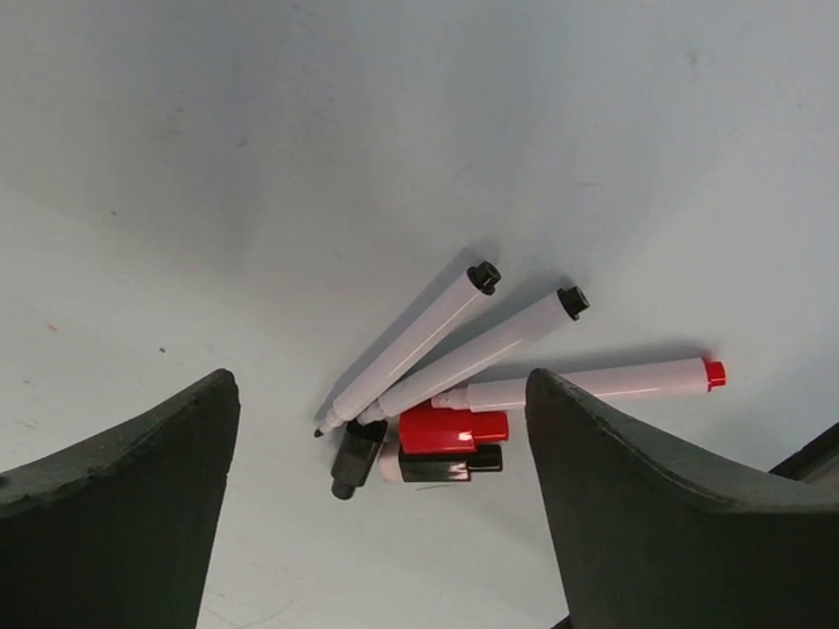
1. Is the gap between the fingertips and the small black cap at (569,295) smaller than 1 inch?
nope
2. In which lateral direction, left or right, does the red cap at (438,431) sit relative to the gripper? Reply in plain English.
Right.
